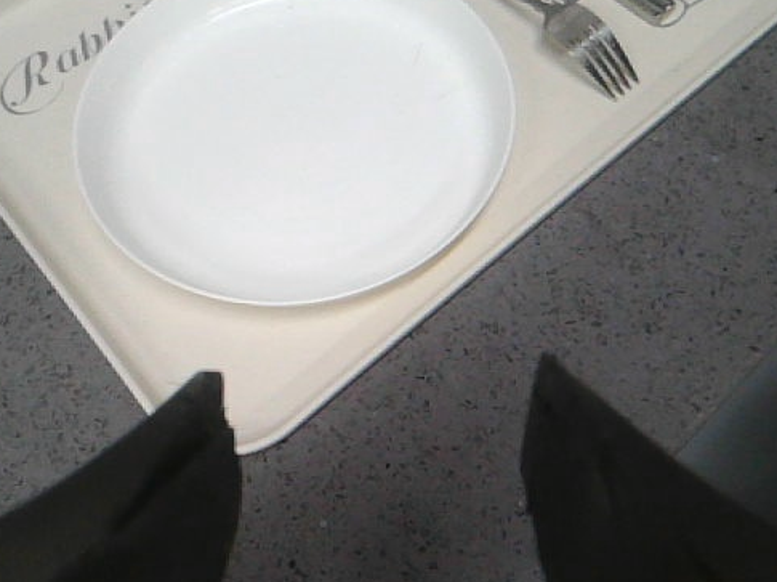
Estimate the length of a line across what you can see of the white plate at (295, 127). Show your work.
Real size ≈ 18.4 cm
Edge pixels: (74, 127), (513, 127)
Size in the image = 513 - 74 = 439 px
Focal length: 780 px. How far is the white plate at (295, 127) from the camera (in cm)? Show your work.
Distance from the camera = focal length · real size / size in the image = 780 · 18.4 / 439 = 32.7 cm
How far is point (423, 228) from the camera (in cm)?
31.6
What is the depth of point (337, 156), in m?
0.338
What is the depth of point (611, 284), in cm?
30.7
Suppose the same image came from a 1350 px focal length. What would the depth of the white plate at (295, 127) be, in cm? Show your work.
Distance from the camera = focal length · real size / size in the image = 1350 · 18.4 / 439 = 56.6 cm
